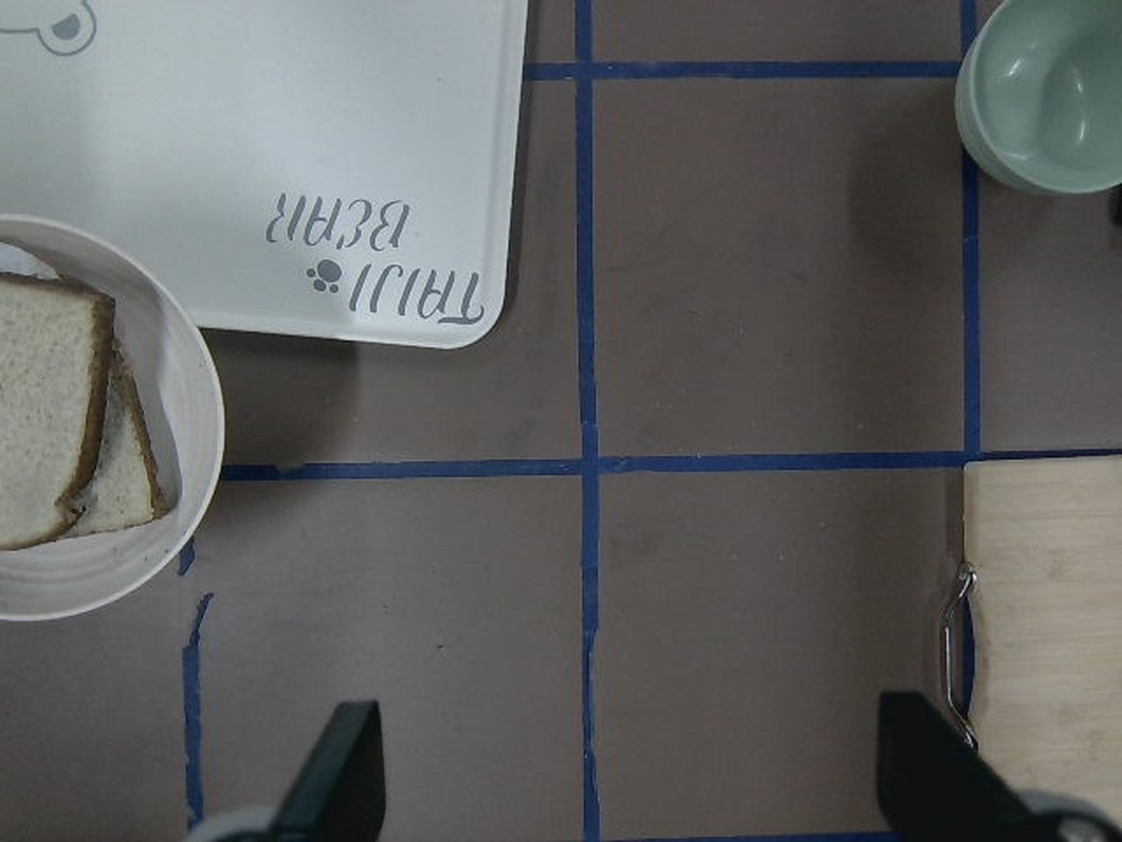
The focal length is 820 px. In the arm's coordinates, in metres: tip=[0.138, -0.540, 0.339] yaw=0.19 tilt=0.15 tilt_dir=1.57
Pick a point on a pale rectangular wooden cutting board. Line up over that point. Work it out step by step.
Pale rectangular wooden cutting board: at (1042, 516)
Where the gripper would land: (572, 534)
Gap right in the image ~ 0.282 m
Gap up in the image ~ 0.005 m
Image right, in the arm's axes = (cos(yaw), sin(yaw)) = (cos(0.19), sin(0.19)) = (0.982, 0.189)
Image up, in the arm's axes = (-sin(yaw), cos(yaw)) = (-0.189, 0.982)
Move = gap right * image right + gap up * image up = 0.282 * (0.982, 0.189) + 0.005 * (-0.189, 0.982) = (0.276, 0.058) m
Target = tip + move = (0.138, -0.540) + (0.276, 0.058) = (0.414, -0.482) m
Length of the move = sqrt(0.276**2 + 0.058**2) = 0.282 m
Lined up to begin with (within 0.02 m)? 0.282 >= 0.02, so no
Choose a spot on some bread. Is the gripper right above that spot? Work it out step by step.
Bread: at (56, 323)
Where the gripper would land: (572, 534)
Gap right in the image ~ -0.253 m
Gap up in the image ~ 0.119 m
Image right, in the arm's axes = (cos(yaw), sin(yaw)) = (cos(0.19), sin(0.19)) = (0.982, 0.189)
Image up, in the arm's axes = (-sin(yaw), cos(yaw)) = (-0.189, 0.982)
Move = gap right * image right + gap up * image up = -0.253 * (0.982, 0.189) + 0.119 * (-0.189, 0.982) = (-0.271, 0.069) m
Target = tip + move = (0.138, -0.540) + (-0.271, 0.069) = (-0.133, -0.471) m
Length of the move = sqrt((-0.271)**2 + 0.069**2) = 0.280 m
Lined up (within 0.02 m)? 0.280 >= 0.02, so no
